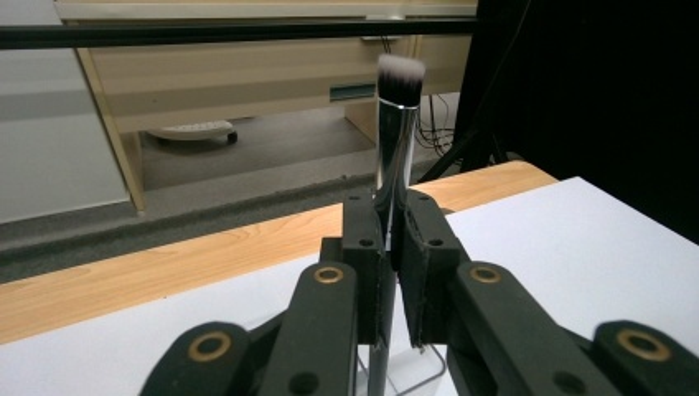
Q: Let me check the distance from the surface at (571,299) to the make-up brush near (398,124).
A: Measured in 3D, the distance from the surface at (571,299) to the make-up brush near (398,124) is 14.7 inches.
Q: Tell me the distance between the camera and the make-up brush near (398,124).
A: The distance from the camera to the make-up brush near (398,124) comes out to 3.2 inches.
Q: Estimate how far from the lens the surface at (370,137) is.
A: The scene depth at the surface at (370,137) is 77.1 inches.
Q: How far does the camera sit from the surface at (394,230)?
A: The estimated depth of the surface at (394,230) from the camera is 3.8 inches.
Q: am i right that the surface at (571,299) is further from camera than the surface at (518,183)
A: No
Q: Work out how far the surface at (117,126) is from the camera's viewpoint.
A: In camera coordinates, the surface at (117,126) has a depth of 46.2 inches.
